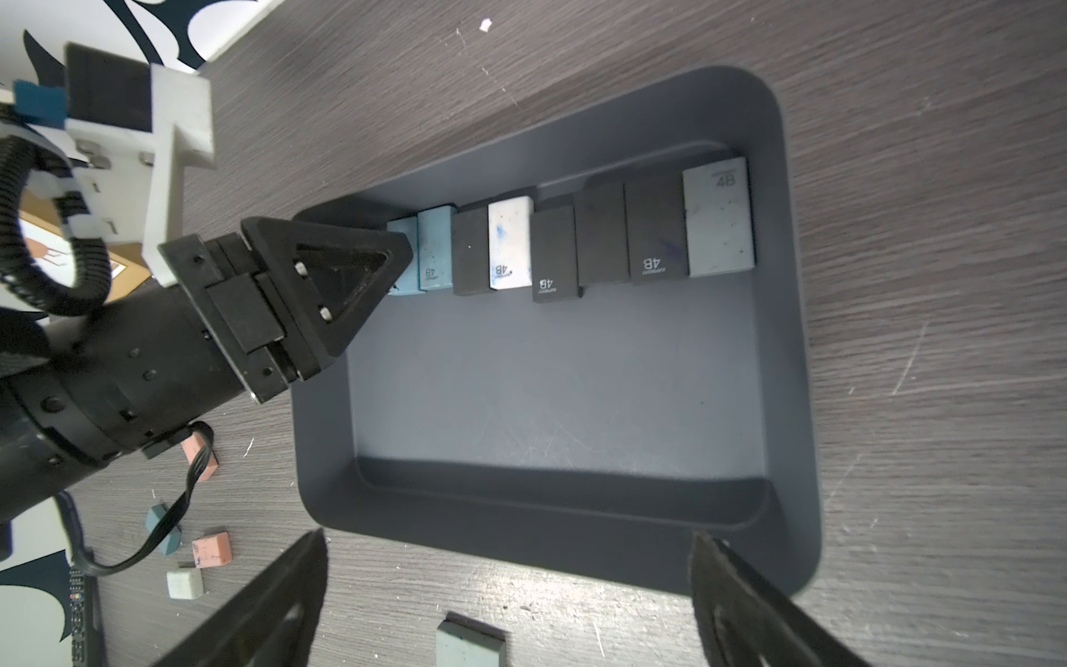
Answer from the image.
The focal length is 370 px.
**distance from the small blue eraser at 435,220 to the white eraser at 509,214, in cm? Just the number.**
5

